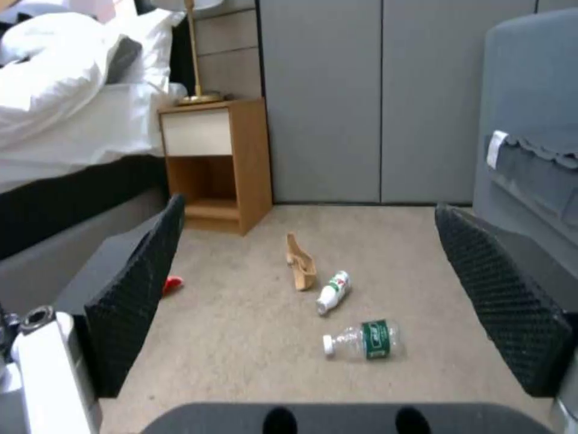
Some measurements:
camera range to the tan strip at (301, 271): 90.0 centimetres.
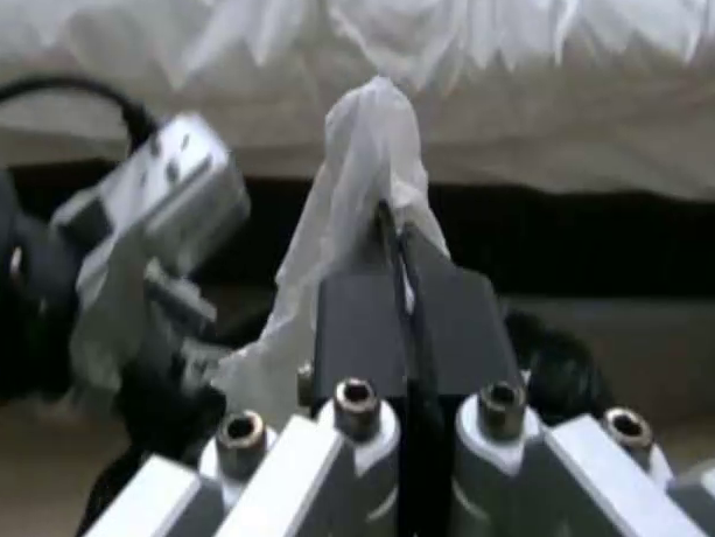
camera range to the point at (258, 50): 64.2 centimetres.
